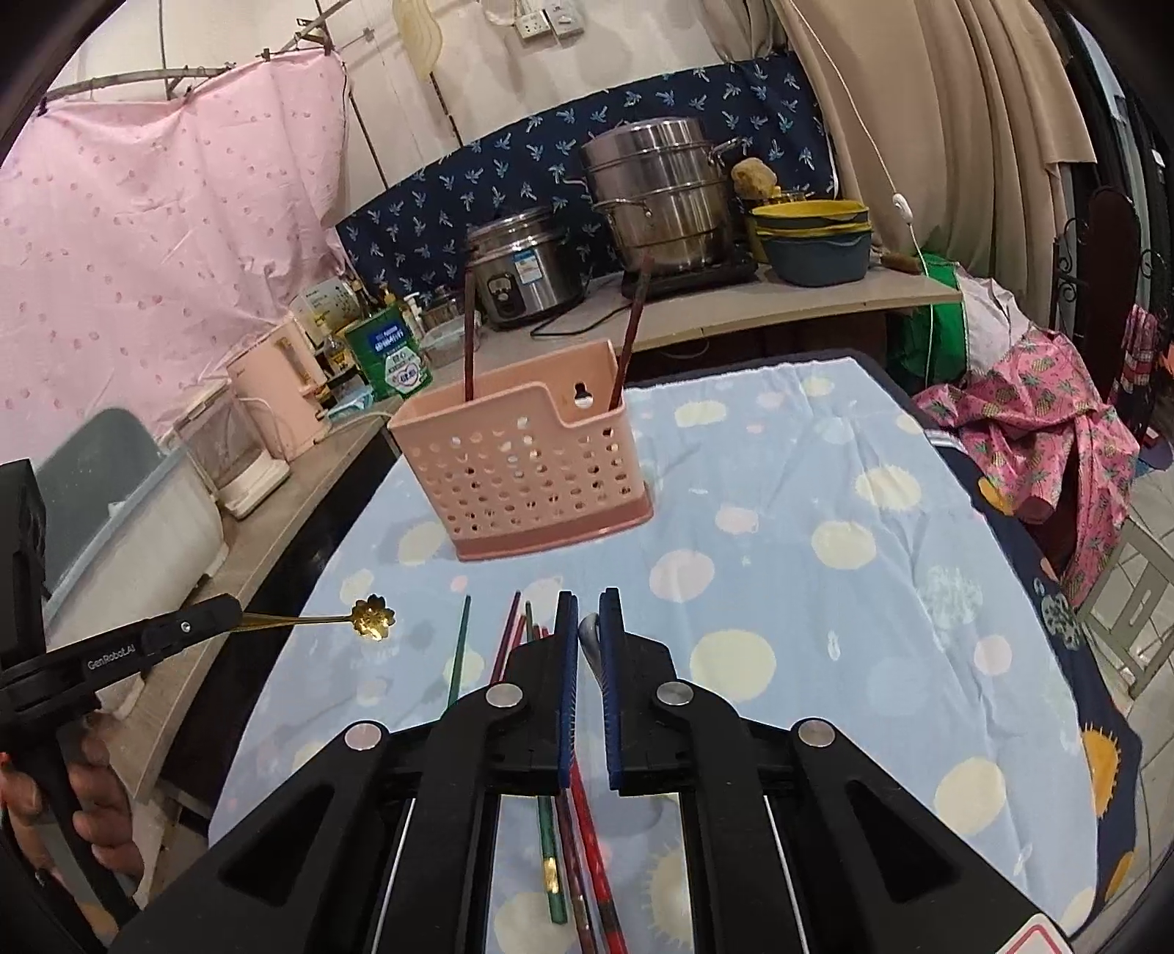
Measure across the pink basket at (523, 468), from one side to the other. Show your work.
Actual span ≈ 16.0 cm
Edges: (496, 369), (548, 548)
Span in pixels = √((548 - 496)² + (548 - 369)²) = 186 px
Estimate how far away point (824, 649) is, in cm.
24.0
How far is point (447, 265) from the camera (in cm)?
120.2
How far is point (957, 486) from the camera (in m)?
0.29
